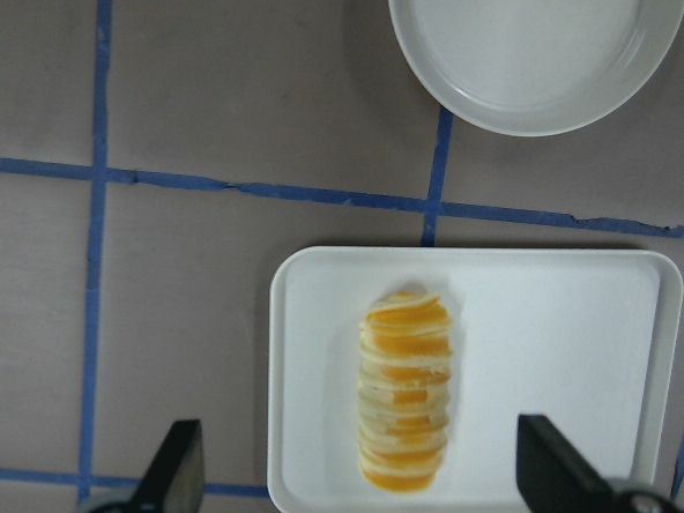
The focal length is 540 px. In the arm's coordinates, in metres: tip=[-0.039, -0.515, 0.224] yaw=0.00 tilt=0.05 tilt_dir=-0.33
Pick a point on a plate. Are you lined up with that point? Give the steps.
Plate: at (564, 334)
Spot straight below the gripper: (319, 275)
Gap right in the image: about 0.184 m
Gap up in the image: about -0.051 m
Image right, in the arm's axes = (cos(yaw), sin(yaw)) = (cos(0.00), sin(0.00)) = (1.000, 0.000)
Image up, in the arm's axes = (-sin(yaw), cos(yaw)) = (0.000, 1.000)
Move = gap right * image right + gap up * image up = 0.184 * (1.000, 0.000) + (-0.051) * (0.000, 1.000) = (0.184, -0.051) m
Goal = tip + move = (-0.039, -0.515) + (0.184, -0.051) = (0.145, -0.566) m
Distance to move = sqrt(0.184^2 + (-0.051)^2) = 0.191 m
Lined up (within 0.02 m)? 0.191 >= 0.02, so no
